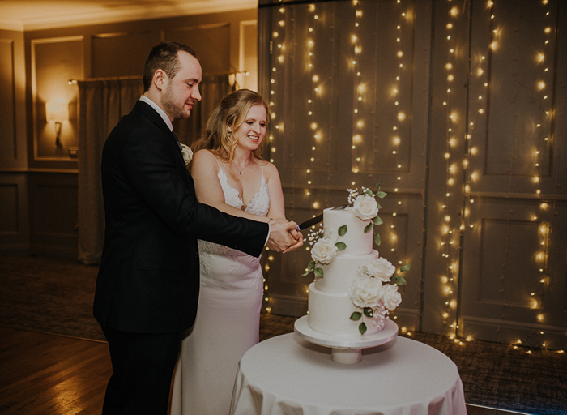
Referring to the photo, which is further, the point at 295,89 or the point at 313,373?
the point at 295,89

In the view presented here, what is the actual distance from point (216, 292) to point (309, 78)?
104 inches

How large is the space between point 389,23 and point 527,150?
149cm

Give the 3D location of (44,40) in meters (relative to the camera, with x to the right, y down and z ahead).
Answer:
(-3.27, -2.29, 6.90)

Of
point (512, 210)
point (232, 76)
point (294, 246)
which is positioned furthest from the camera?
point (232, 76)

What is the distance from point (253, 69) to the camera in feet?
18.4

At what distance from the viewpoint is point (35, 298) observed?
5016 millimetres

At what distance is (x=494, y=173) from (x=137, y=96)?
4.36 m

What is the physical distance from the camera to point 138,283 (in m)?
1.79

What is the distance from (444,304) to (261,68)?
2.57 m

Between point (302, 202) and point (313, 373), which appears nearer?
point (313, 373)

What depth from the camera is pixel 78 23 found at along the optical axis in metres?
6.66

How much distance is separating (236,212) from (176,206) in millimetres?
576

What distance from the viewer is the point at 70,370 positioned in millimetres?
3324

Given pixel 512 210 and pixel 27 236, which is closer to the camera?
pixel 512 210

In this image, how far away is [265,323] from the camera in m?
4.37

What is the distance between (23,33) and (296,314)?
5591mm

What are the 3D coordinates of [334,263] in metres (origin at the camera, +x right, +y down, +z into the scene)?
(0.17, 0.19, 1.72)

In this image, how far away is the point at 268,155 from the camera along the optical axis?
459 centimetres

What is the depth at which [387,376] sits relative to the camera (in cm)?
164

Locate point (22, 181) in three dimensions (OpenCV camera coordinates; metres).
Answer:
(-3.71, -0.37, 7.16)

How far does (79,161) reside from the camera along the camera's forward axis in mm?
6602

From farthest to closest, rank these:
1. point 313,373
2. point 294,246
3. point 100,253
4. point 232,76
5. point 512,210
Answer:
point 100,253 → point 232,76 → point 512,210 → point 294,246 → point 313,373
